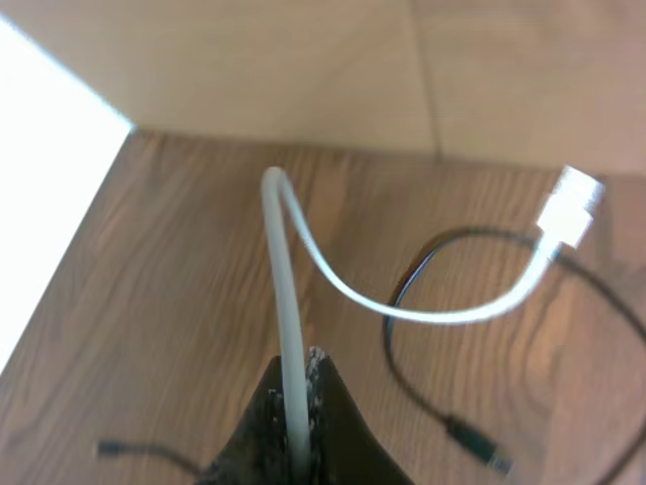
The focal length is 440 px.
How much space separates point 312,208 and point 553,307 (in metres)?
0.222

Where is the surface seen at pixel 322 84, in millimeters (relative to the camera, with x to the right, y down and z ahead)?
(-1, -135, 373)

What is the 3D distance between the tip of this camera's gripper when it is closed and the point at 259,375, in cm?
29.9

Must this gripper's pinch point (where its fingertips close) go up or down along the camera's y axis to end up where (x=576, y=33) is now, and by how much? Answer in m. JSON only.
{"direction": "up", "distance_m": 0.158}

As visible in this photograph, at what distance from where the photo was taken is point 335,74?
0.358 m

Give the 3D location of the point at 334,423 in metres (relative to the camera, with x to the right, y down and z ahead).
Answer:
(0.002, 0.029, 0.069)

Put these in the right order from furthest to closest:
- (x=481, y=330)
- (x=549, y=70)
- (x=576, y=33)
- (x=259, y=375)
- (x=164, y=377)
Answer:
(x=164, y=377) > (x=259, y=375) > (x=481, y=330) > (x=549, y=70) > (x=576, y=33)

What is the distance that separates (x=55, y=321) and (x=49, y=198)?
0.144 m

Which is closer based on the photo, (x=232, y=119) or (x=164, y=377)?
(x=164, y=377)

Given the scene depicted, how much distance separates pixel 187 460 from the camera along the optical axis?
0.366 metres

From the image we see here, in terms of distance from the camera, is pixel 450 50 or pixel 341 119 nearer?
pixel 450 50

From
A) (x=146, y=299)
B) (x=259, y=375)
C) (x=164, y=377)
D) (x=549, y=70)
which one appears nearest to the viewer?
(x=549, y=70)

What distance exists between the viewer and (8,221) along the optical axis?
45.4 centimetres

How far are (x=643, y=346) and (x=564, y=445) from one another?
84mm

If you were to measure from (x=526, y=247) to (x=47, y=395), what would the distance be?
19.16 inches

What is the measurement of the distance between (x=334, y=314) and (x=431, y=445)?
4.88 inches

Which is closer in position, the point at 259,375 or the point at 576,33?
the point at 576,33

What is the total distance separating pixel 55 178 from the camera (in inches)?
19.43

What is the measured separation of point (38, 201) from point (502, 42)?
49.1 cm

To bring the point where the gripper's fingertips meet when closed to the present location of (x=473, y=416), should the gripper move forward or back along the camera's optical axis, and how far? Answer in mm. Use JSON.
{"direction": "forward", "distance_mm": 222}

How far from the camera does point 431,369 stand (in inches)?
13.32

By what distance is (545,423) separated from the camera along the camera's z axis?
30.2 centimetres

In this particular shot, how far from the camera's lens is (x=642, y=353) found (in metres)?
0.302

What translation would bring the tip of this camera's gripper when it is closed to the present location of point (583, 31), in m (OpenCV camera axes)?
(0.160, -0.158, 0.172)

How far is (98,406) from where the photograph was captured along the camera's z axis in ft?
1.365

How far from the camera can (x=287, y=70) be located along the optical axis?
37.1 cm

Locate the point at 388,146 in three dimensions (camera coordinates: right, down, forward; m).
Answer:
(0.062, -0.093, 0.429)
